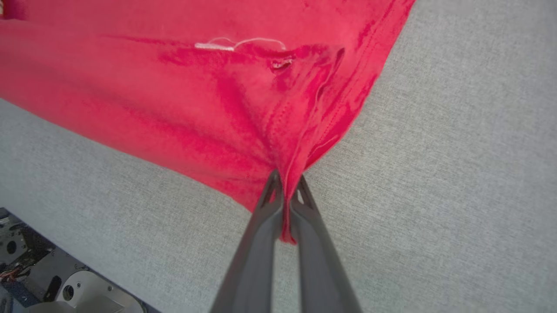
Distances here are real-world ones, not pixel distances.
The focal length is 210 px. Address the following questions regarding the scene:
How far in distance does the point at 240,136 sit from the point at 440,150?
0.470ft

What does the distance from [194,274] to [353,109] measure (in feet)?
0.57

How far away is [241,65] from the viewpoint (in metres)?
0.16

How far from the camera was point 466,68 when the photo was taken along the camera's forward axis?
0.522 ft

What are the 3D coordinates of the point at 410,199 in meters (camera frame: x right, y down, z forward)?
(0.095, 0.031, 0.150)

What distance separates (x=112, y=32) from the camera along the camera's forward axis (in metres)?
0.17

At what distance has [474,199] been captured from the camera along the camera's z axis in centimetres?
14.7

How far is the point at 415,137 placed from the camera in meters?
0.15

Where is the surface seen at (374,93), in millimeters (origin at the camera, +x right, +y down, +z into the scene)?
(73, -47, 159)

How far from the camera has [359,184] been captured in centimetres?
15.4

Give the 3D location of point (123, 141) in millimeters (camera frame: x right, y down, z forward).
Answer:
(-120, -11, 166)

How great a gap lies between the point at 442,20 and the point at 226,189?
21.8 centimetres

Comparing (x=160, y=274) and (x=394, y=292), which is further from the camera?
(x=160, y=274)

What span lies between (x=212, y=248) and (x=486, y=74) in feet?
0.82

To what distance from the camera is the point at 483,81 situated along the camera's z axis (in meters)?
0.16

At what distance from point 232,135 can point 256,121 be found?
2.1cm

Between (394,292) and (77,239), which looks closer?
(394,292)

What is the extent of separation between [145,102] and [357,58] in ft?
0.53

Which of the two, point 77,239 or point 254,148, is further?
point 77,239

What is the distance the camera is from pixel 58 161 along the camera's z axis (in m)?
0.18

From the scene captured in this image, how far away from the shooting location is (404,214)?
5.90 inches
